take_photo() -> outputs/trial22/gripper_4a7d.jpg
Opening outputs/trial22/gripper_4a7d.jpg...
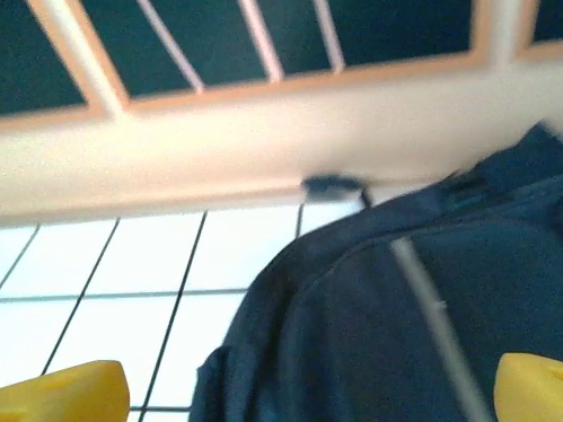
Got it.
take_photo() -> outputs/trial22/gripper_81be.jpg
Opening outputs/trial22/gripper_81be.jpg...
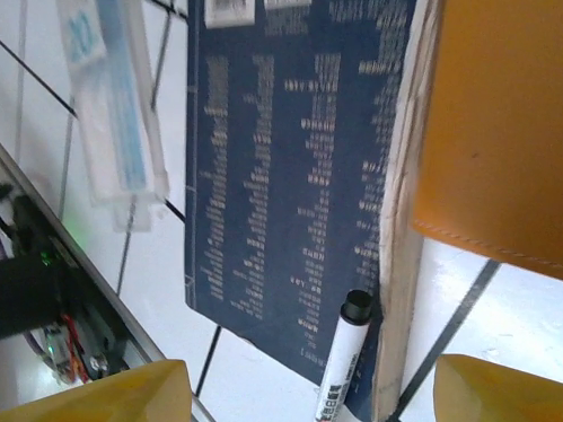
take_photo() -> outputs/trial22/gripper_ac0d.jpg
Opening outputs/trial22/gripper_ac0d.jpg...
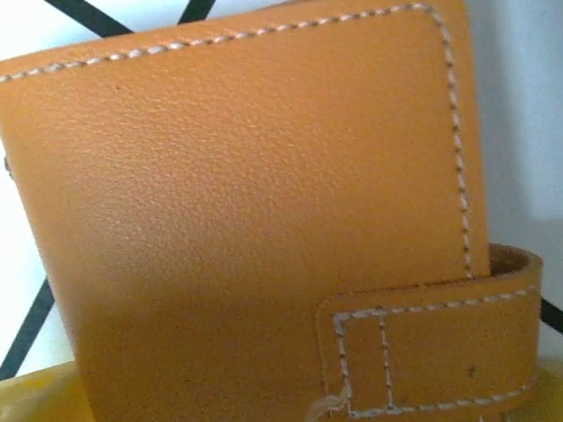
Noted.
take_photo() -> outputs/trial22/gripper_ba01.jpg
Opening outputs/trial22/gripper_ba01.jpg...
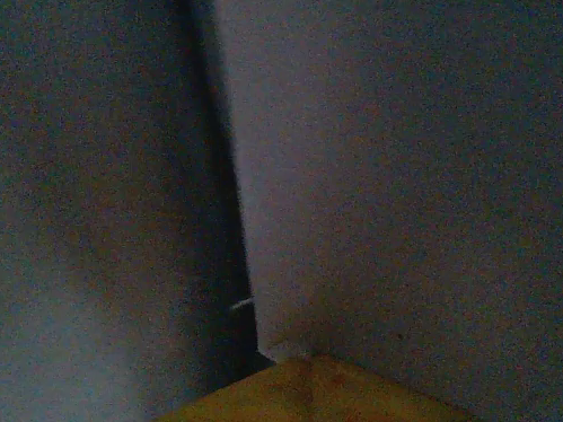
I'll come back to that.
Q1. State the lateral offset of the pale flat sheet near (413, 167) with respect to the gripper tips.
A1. 1.5 cm right

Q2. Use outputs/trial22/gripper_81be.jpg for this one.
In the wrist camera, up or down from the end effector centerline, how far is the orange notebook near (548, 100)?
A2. 4.9 cm up

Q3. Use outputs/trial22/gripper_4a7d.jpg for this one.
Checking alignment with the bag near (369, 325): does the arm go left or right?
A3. right

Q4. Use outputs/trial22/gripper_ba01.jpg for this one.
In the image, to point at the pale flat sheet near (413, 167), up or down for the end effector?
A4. up

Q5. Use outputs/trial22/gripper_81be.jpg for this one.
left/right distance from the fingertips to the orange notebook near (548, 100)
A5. 6.0 cm right

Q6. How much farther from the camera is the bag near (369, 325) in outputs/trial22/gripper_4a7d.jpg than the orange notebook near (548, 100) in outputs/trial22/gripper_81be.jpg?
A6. 15.8 cm

